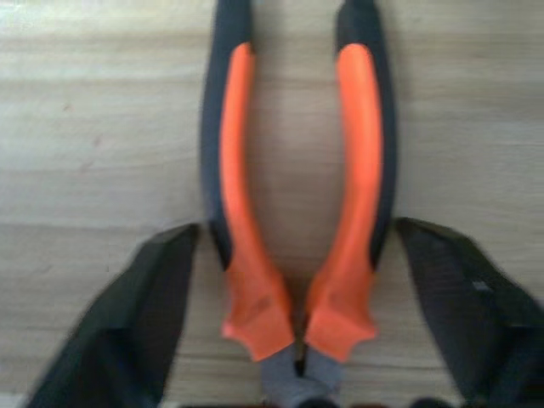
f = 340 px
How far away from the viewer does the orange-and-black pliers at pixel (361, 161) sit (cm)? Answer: 9
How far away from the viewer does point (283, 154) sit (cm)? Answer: 10
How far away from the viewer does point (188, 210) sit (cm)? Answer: 11
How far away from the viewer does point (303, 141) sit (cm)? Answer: 10
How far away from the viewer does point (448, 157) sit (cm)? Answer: 10
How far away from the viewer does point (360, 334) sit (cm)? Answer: 9
